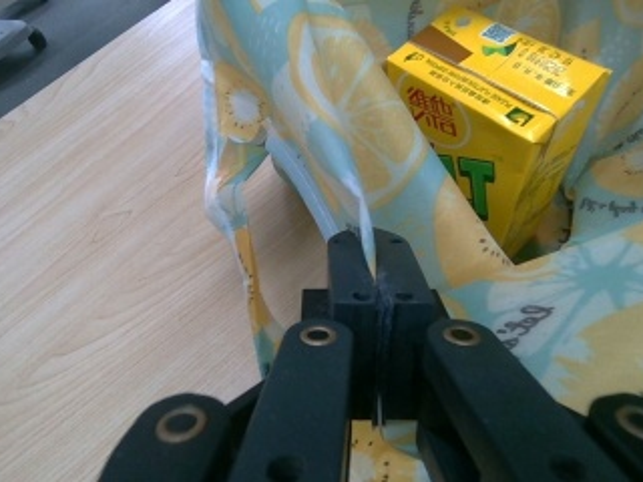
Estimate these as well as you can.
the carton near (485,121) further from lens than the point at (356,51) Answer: Yes.
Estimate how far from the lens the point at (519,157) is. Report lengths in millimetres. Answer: 141 millimetres.
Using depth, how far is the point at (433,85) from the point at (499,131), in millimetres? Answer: 28 millimetres.
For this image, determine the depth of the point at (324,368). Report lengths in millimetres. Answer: 64 millimetres.
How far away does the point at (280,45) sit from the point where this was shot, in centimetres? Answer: 10.2 centimetres.
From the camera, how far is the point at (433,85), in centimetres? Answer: 14.9 centimetres.
